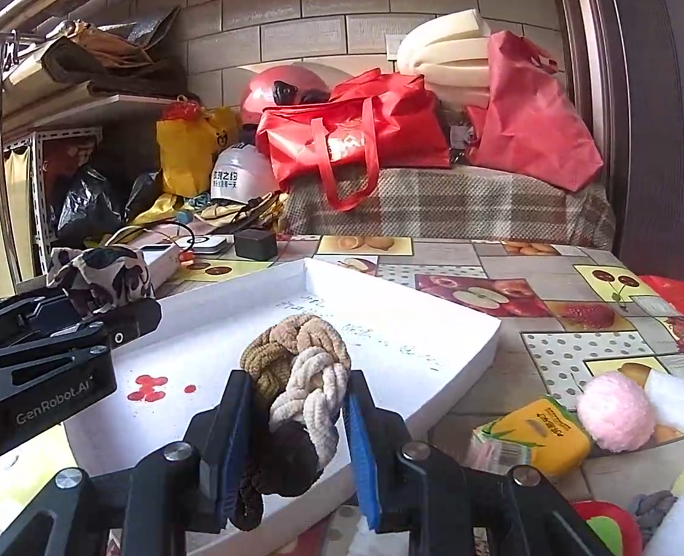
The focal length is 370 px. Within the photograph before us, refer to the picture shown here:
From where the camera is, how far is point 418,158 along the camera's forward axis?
2.414 feet

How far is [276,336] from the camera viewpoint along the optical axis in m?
0.126

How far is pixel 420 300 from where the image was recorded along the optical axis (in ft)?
1.102

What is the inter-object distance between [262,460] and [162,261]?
447 millimetres

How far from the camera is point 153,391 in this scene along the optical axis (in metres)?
0.251

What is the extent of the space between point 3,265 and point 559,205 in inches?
62.89

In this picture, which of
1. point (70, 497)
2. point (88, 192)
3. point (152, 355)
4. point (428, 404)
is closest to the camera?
point (70, 497)

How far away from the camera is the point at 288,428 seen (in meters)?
0.100

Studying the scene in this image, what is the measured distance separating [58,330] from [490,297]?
427 mm

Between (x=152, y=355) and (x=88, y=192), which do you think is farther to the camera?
(x=88, y=192)

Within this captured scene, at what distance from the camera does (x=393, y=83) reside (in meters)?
0.717

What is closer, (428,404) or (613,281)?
(428,404)

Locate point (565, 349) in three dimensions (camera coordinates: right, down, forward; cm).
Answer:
(22.0, 6.7, 31.2)

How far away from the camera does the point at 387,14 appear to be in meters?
0.894

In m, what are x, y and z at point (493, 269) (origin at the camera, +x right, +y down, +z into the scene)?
(0.222, -0.012, 0.515)

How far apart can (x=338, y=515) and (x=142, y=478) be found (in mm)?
141

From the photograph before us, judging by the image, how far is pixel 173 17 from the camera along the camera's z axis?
37.28 inches
